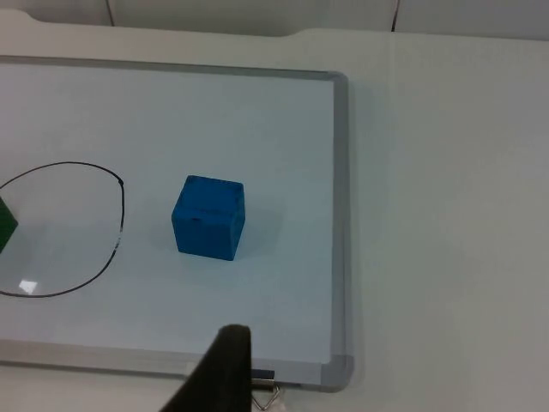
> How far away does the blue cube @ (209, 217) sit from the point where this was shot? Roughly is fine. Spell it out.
Forty-two centimetres
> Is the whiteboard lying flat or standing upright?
The whiteboard is lying flat.
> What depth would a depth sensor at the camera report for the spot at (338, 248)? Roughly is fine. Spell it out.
Forty-seven centimetres
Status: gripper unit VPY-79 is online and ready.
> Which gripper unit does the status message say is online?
VPY-79
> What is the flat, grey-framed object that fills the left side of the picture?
A whiteboard
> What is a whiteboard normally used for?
Writing and drawing with markers
